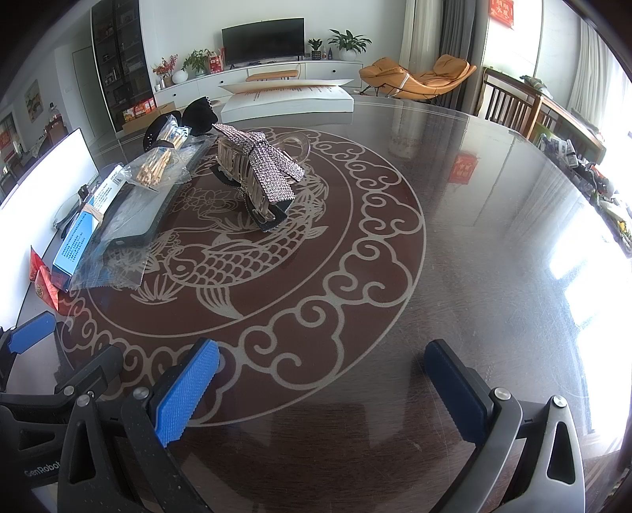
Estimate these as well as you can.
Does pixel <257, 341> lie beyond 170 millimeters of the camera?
No.
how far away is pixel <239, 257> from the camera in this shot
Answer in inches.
5.8 inches.
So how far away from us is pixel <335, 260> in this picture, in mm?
146 millimeters.
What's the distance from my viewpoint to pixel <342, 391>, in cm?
10.2 centimeters.
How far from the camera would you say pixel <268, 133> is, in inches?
10.4 inches.
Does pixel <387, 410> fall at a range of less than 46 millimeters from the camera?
No.
